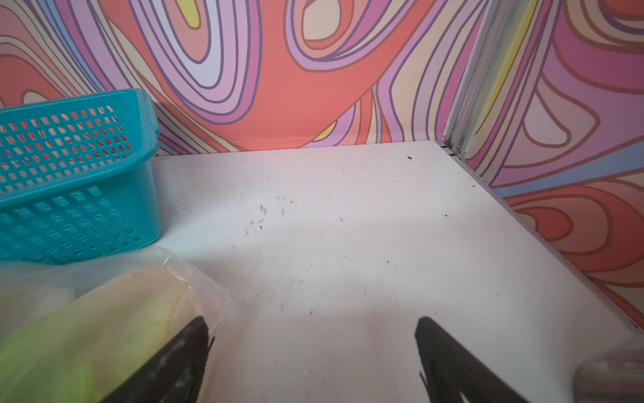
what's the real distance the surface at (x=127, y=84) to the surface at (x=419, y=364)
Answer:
53.9cm
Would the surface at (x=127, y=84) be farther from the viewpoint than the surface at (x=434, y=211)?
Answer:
Yes
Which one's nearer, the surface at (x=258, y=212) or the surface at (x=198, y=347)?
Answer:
The surface at (x=198, y=347)
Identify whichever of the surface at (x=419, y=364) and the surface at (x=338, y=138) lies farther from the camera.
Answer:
The surface at (x=338, y=138)
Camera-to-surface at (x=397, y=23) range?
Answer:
35.0cm
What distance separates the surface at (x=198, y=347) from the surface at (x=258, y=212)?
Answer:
21.4cm
